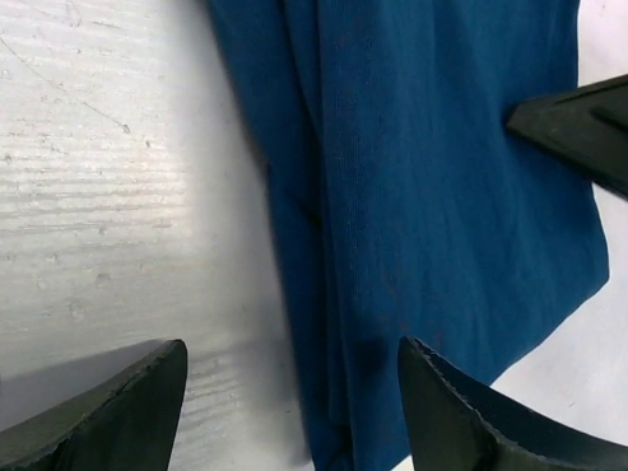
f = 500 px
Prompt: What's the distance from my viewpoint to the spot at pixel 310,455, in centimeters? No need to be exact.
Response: 19 centimeters or so.

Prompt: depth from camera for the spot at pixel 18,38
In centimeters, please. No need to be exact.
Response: Roughly 12 centimeters.

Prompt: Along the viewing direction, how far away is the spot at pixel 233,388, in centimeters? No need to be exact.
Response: It's 16 centimeters away.

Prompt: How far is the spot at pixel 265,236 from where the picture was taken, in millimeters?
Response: Roughly 173 millimeters.

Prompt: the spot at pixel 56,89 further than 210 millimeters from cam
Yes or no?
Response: no

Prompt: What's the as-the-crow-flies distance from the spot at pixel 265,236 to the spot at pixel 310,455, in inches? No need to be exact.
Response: Around 3 inches.

